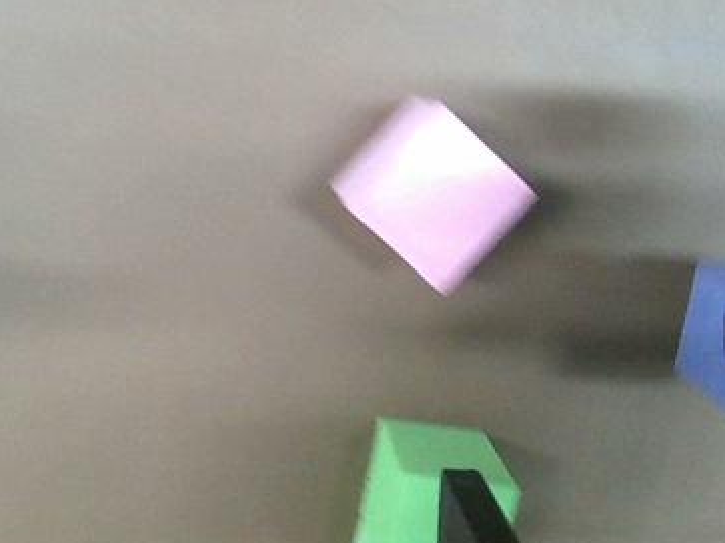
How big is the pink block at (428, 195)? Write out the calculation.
Real size ≈ 6.2 cm
Edges: (386, 241), (480, 140)
Size in the image = √((480 − 386)² + (241 − 140)²) = 138 px
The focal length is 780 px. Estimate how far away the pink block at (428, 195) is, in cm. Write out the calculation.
Depth = focal length × real size ÷ size in the image = 780 × 6.2 ÷ 138 = 35.0 cm
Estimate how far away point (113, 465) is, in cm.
43.9
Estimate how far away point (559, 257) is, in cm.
42.1
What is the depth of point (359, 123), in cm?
40.5
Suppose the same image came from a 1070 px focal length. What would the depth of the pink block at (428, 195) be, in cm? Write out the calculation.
Depth = focal length × real size ÷ size in the image = 1070 × 6.2 ÷ 138 = 48.1 cm
